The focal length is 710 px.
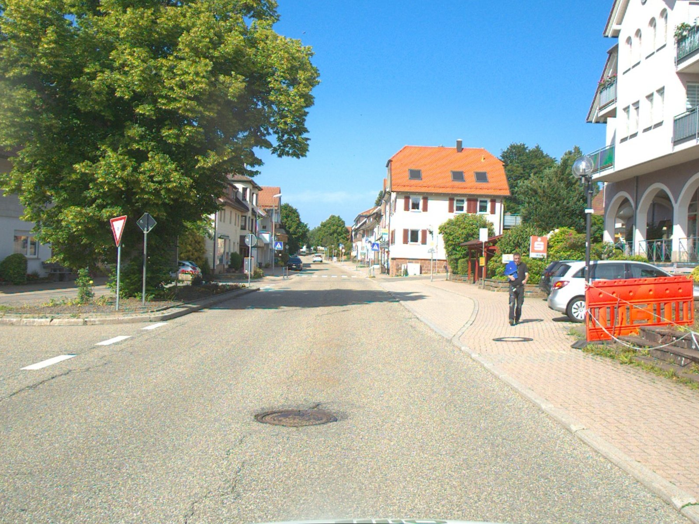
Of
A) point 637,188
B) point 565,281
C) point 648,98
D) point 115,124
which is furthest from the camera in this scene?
point 637,188

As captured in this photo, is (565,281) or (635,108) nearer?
(565,281)

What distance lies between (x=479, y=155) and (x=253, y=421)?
64.1 m

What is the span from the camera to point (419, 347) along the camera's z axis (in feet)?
42.8

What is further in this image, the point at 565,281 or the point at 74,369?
the point at 565,281

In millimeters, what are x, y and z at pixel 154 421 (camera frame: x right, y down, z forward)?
(-1895, 1478, 6885)

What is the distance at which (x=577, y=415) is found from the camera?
7108mm

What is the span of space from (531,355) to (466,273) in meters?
35.6

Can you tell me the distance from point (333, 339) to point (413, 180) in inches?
2024

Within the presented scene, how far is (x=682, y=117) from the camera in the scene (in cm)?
2598

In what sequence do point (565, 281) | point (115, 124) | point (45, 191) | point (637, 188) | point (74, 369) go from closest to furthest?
1. point (74, 369)
2. point (565, 281)
3. point (115, 124)
4. point (45, 191)
5. point (637, 188)

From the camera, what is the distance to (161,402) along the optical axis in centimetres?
788

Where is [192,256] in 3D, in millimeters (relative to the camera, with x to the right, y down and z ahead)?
(-12440, -400, 55966)

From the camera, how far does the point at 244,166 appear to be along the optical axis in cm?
2065

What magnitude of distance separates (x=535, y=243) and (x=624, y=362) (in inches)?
880

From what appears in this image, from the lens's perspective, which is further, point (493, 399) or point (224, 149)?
point (224, 149)

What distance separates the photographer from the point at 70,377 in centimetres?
943

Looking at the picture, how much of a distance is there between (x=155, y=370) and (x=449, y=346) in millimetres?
5671

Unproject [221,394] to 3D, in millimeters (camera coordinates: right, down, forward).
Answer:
(-1515, 1491, 8366)

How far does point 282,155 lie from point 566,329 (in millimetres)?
11297

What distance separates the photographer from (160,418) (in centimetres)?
702

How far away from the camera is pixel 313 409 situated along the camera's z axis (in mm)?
7474

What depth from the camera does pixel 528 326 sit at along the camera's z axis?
1778cm
